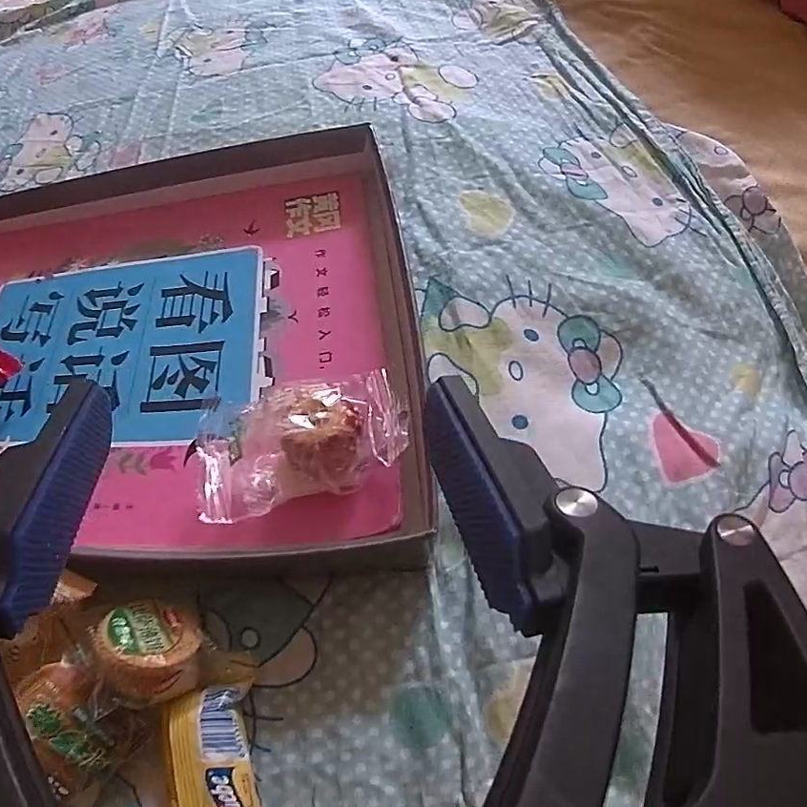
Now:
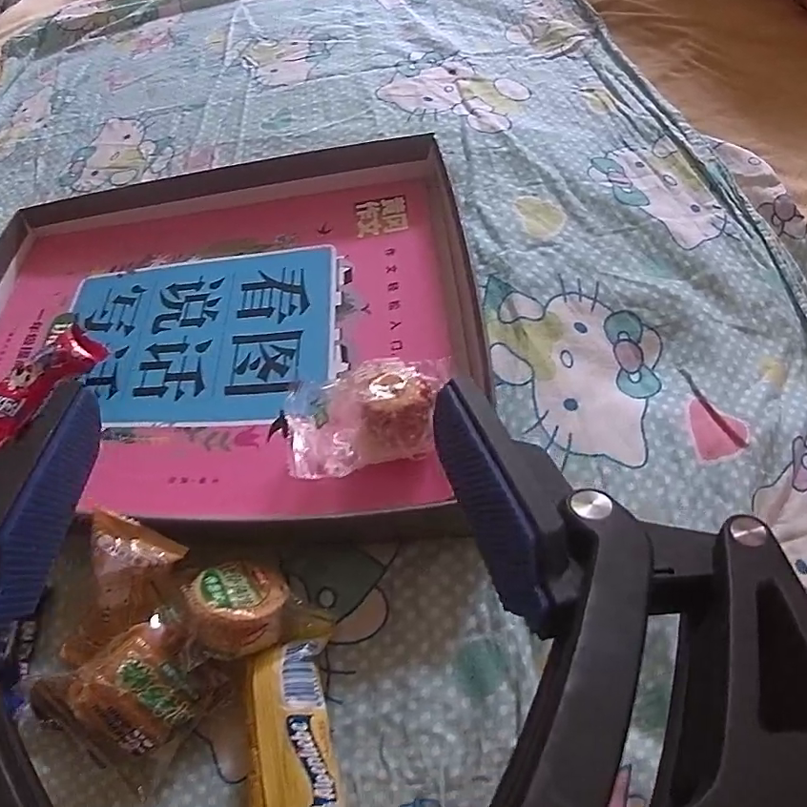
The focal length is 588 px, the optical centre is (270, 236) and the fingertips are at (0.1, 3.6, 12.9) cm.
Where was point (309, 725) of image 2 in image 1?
[230, 778]
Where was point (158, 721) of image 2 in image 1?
[72, 768]
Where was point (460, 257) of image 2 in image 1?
[396, 258]
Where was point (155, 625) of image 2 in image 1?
[65, 666]
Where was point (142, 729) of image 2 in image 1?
[56, 775]
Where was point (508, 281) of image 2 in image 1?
[451, 284]
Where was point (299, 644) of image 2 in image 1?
[218, 690]
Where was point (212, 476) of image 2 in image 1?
[126, 502]
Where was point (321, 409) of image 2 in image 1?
[237, 437]
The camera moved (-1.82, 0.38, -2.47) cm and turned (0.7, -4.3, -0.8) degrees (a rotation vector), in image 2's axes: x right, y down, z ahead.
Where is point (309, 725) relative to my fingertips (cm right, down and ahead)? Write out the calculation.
Match in image 1: (230, 778)
Lens distortion: too large to triangulate
Depth by eye ≈ 14.2 cm
Right of the camera ≈ 1.2 cm
Down from the camera ≈ 16.0 cm
Offset = (right, down, depth) - fingertips = (1.2, 16.0, 14.2) - (0.1, 3.6, 12.9) = (1.1, 12.4, 1.3) cm
Between the fingers? no
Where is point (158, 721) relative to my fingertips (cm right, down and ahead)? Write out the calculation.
Match in image 1: (72, 768)
Lens distortion: too large to triangulate
Depth by eye ≈ 14.9 cm
Right of the camera ≈ -3.9 cm
Down from the camera ≈ 16.8 cm
Offset = (right, down, depth) - fingertips = (-3.9, 16.8, 14.9) - (0.1, 3.6, 12.9) = (-4.0, 13.2, 2.0) cm
Between the fingers? no
